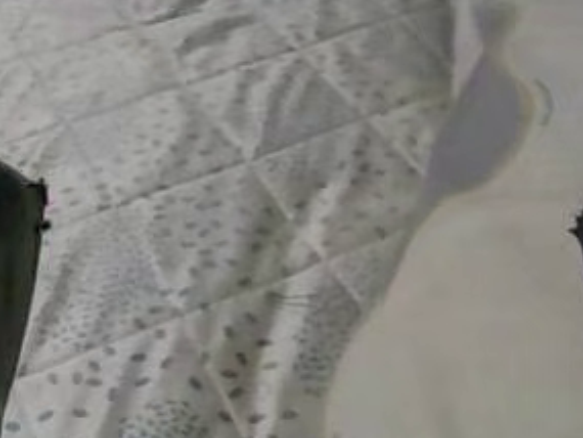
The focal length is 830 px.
Question: Check: the spot at [379, 1] nearer than 100 cm to camera? True or false?
Answer: True

Question: What's the distance between the spot at [459, 369] and the spot at [379, 1]?
Answer: 46.0 cm

Question: distance camera the spot at [326, 250]
Answer: 50.9 cm

Question: Could you estimate how far the spot at [258, 33] is from the camera?
Answer: 66.3 cm

Question: Tell me which of the spot at [459, 369] and the spot at [305, 367] is more distant from the lens.
Answer: The spot at [305, 367]

Question: How much distance separates the camera from the spot at [27, 258]?
Answer: 9.4 cm

